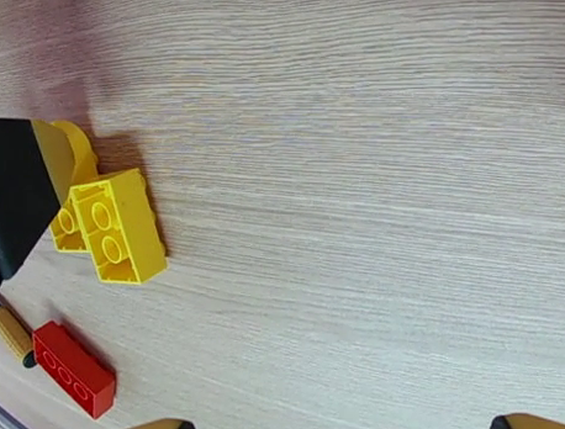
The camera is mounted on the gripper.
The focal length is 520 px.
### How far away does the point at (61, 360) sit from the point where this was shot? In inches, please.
11.8 inches.

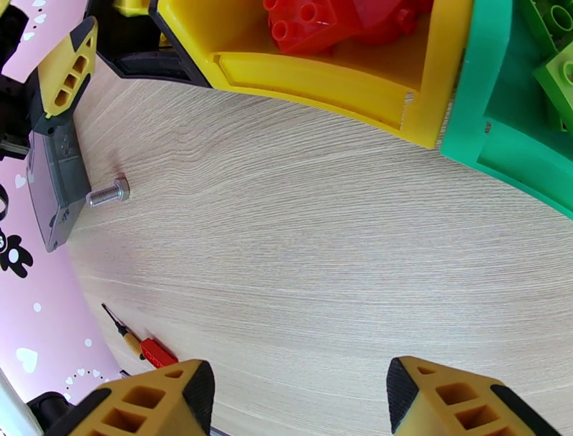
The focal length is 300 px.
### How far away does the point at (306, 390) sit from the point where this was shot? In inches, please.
9.6 inches.

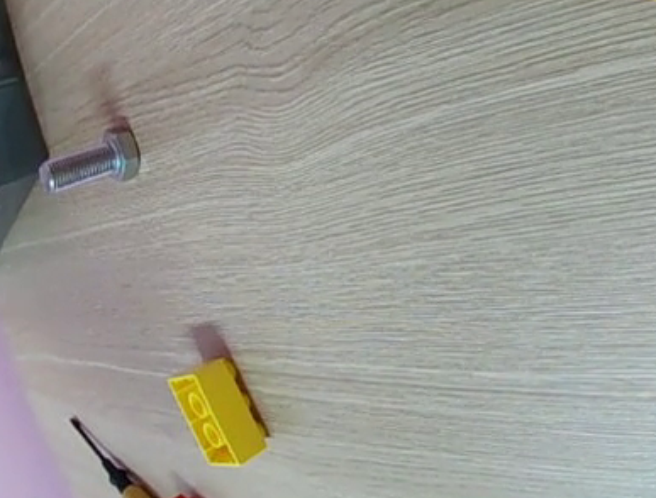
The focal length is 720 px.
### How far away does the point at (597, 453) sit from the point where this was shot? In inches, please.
8.0 inches.

